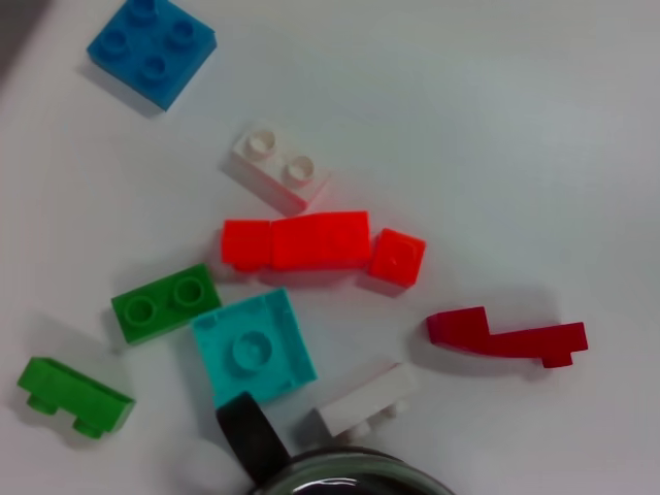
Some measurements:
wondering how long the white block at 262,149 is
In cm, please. Estimated 3.2 cm.
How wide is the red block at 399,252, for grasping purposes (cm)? About 1.5 cm.
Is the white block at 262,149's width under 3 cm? Yes
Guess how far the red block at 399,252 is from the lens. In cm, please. Somewhere near 20.8 cm.
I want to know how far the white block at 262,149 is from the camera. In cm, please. 21.1 cm or so.
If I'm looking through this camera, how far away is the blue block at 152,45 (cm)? 21.2 cm or so.
